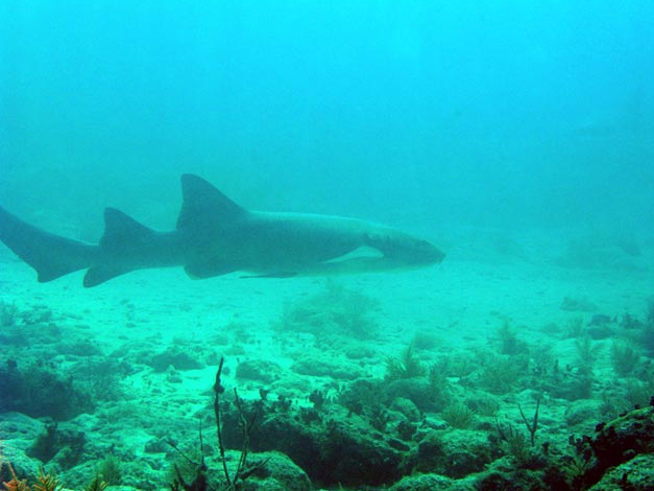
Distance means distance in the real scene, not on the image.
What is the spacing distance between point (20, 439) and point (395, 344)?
7.89 m

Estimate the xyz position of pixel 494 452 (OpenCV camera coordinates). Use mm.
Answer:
(1322, 1633, 3132)

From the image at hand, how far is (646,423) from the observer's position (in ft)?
7.16

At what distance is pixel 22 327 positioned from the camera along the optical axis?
31.9 ft

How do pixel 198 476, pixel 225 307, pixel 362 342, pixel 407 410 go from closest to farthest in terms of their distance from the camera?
1. pixel 198 476
2. pixel 407 410
3. pixel 362 342
4. pixel 225 307

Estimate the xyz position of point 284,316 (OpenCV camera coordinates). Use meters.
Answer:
(-1.31, 2.17, 12.17)

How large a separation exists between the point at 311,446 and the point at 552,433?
3082 millimetres

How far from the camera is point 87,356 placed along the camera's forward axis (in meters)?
8.56

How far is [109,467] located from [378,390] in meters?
3.73

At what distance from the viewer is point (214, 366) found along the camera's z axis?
321 inches

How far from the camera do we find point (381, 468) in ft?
10.8

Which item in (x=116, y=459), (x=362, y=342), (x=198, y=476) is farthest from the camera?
(x=362, y=342)

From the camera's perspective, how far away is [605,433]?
2.28m

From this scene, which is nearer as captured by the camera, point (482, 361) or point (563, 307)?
point (482, 361)

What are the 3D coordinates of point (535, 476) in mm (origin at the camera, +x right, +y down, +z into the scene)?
(1158, 1285, 2209)

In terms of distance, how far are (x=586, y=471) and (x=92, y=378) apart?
7405 millimetres

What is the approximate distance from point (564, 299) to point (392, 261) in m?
12.6

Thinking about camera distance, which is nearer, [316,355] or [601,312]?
[316,355]

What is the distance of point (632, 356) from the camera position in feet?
25.9

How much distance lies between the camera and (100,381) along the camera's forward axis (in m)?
6.67

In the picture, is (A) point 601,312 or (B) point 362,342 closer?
(B) point 362,342

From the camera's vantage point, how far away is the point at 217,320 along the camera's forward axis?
1227 cm

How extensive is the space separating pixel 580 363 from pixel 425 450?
22.3 ft
